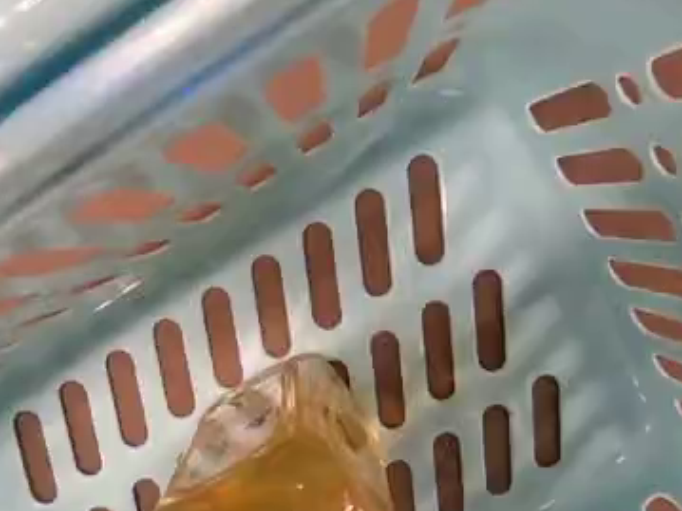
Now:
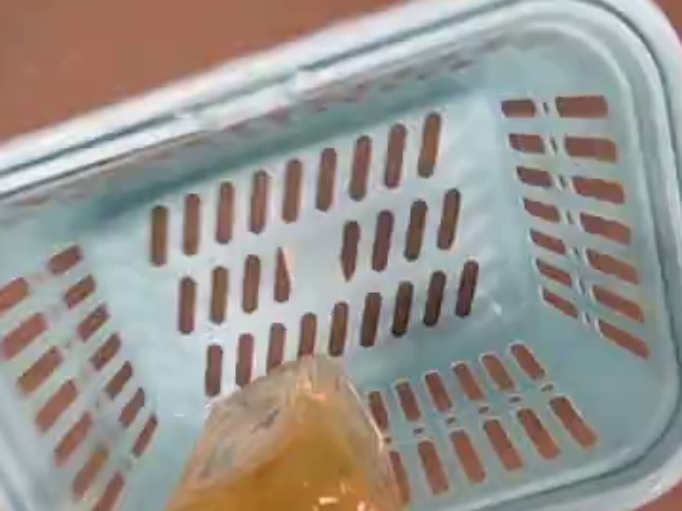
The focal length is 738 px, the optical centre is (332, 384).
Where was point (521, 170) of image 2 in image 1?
[597, 215]
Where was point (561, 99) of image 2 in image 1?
[662, 62]
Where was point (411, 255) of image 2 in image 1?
[441, 391]
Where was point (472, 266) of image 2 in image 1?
[547, 386]
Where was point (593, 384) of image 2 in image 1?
out of view
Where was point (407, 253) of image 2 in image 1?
[434, 389]
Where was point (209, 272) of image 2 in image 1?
[129, 492]
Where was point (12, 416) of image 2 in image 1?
out of view
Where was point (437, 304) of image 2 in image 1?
[505, 458]
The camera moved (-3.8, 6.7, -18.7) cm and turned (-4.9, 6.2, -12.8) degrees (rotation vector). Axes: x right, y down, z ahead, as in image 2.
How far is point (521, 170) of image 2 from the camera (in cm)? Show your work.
In image 1: (597, 215)
Lens distortion: small
Corrected for the turn = (597, 215) rotated by (4.9, -6.2, 12.8) degrees = (552, 209)
Disparity in y = 209 − 170 = 39 px
Pixels from centre = 209 − 384 = -175 px
Depth = (focal length × move down − pixels from centre × move ahead) ÷ disparity = (738 × 6.7 − (-175) × (-18.7)) ÷ 39 = (4944.6 − 3272.5) ÷ 39 = 1672.1 ÷ 39 = 42.9 cm
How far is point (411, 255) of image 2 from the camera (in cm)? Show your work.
In image 1: (441, 391)
Lens distortion: small
Corrected for the turn = (441, 391) rotated by (4.9, -6.2, 12.8) degrees = (364, 343)
Disparity in y = 343 − 255 = 88 px
Pixels from centre = 343 − 384 = -41 px
Depth = (focal length × move down − pixels from centre × move ahead) ÷ disparity = (738 × 6.7 − (-41) × (-18.7)) ÷ 88 = (4944.6 − 766.7) ÷ 88 = 4177.9 ÷ 88 = 47.5 cm
